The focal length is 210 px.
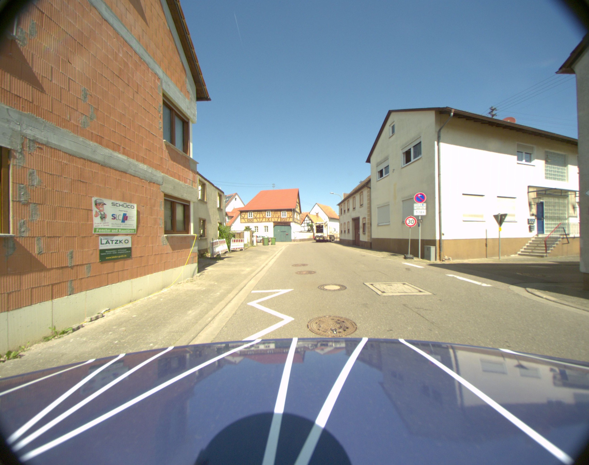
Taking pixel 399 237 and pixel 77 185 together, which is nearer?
pixel 77 185

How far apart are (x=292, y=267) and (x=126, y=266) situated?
667cm

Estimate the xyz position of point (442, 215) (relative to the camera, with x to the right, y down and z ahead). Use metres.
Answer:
(7.77, -1.04, 10.97)

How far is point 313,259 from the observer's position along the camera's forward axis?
12953 millimetres

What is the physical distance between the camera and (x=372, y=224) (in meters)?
18.4

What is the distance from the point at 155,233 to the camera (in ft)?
18.4

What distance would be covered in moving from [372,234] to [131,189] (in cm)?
1728

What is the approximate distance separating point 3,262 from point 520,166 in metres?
21.6

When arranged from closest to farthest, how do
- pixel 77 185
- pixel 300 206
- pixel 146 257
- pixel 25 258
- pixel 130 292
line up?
1. pixel 25 258
2. pixel 77 185
3. pixel 130 292
4. pixel 146 257
5. pixel 300 206

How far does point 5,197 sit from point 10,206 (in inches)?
5.1

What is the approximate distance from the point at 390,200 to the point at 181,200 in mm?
13773

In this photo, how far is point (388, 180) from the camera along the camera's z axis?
1551 centimetres

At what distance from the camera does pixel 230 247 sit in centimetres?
1799

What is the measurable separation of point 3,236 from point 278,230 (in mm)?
38246

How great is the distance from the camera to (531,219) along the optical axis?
1361cm

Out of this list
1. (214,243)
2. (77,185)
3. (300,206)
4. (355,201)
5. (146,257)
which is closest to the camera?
(77,185)

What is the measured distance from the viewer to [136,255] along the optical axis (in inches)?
197

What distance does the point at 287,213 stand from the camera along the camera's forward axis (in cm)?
4041

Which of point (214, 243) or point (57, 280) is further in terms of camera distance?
point (214, 243)

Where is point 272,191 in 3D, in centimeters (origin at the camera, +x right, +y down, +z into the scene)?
(-504, -937, 4457)

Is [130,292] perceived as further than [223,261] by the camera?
No

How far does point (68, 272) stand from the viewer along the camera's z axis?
3544 mm

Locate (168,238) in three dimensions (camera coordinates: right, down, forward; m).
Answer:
(-3.94, 0.13, 6.42)
